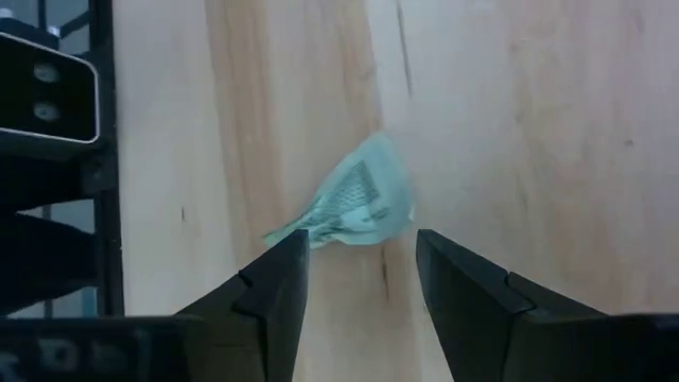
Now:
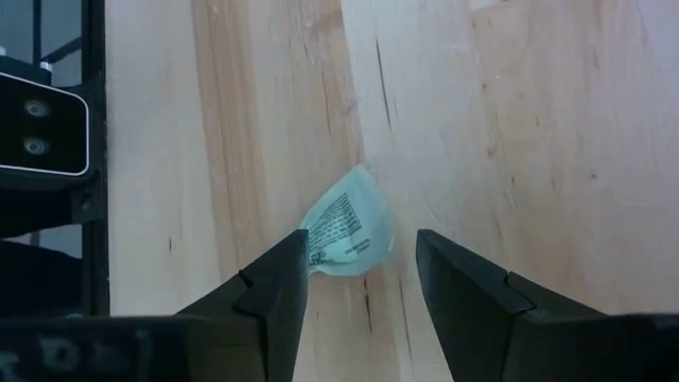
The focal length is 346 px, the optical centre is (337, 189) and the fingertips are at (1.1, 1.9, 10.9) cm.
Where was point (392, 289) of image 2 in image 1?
[411, 258]
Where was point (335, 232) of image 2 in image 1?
[353, 200]
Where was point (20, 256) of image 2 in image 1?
[30, 228]
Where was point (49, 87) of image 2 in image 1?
[56, 52]
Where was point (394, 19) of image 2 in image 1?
out of view
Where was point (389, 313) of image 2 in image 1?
[407, 282]
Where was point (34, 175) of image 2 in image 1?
[43, 141]
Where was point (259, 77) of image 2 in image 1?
[273, 43]
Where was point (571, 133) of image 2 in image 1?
[606, 96]
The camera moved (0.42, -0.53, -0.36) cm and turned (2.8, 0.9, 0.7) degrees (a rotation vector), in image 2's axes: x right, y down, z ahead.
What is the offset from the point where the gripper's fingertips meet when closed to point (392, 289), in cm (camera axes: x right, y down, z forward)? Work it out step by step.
In image 1: (411, 258)
Lens distortion: small
Corrected for the turn = (411, 258) rotated by (-2.8, -0.9, -0.7) degrees = (407, 275)
Shift in x = 407 - 392 = 15 px
Pixels from centre = 407 - 337 = 70 px
Depth = (focal length × move right - pixels from centre × move ahead) / shift = (346 × 0.42 - 70 × (-0.36)) / 15 = (145.32 - (-25.2)) / 15 = 170.52 / 15 = 11.4 cm
Right of the camera = (x - centre x) × depth / focal length = (392 - 337) × 11.4 / 346 = 1.8 cm
Down from the camera = (y - centre y) × depth / focal length = (289 - 189) × 11.4 / 346 = 3.3 cm
From the fingertips = (right, down, depth) - fingertips = (1.8, 3.3, 11.4) - (1.1, 1.9, 10.9) = (0.7, 1.4, 0.5) cm
Is that point where the fingertips would close? maybe
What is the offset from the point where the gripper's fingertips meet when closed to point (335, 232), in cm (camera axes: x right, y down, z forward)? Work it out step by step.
In image 1: (353, 200)
Lens distortion: small
Corrected for the turn = (353, 200) rotated by (-2.8, -0.9, -0.7) degrees = (348, 217)
Shift in y = 217 - 232 = -15 px
Pixels from centre = 217 - 189 = 28 px
Depth = (focal length × move down - pixels from centre × move ahead) / shift = (346 × (-0.53) - 28 × (-0.36)) / (-15) = (-183.38 - (-10.08)) / (-15) = -173.3 / (-15) = 11.6 cm
Right of the camera = (x - centre x) × depth / focal length = (335 - 337) × 11.6 / 346 = -0.1 cm
Down from the camera = (y - centre y) × depth / focal length = (232 - 189) × 11.6 / 346 = 1.4 cm
From the fingertips = (right, down, depth) - fingertips = (-0.1, 1.4, 11.6) - (1.1, 1.9, 10.9) = (-1.2, -0.5, 0.7) cm
Is that point where the fingertips would close? maybe
